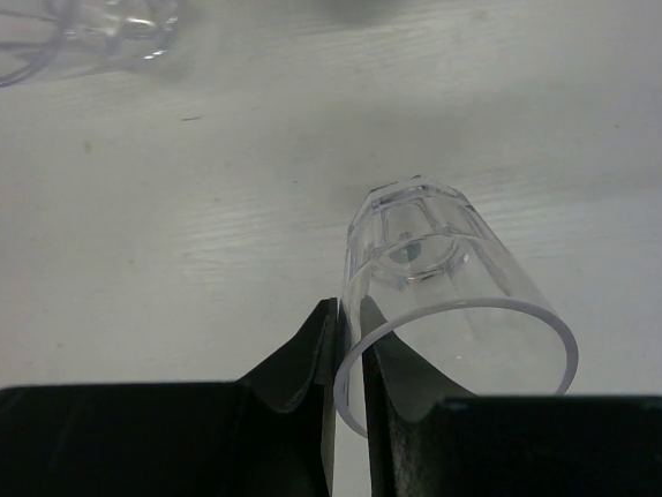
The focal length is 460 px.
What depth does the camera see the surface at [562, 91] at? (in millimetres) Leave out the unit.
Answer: 206
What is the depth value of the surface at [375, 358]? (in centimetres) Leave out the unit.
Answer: 9.3
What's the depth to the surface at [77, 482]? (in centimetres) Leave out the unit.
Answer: 3.1
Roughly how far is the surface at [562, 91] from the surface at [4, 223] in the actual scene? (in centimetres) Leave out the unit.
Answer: 31.1
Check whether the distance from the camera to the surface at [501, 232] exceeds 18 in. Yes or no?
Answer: No
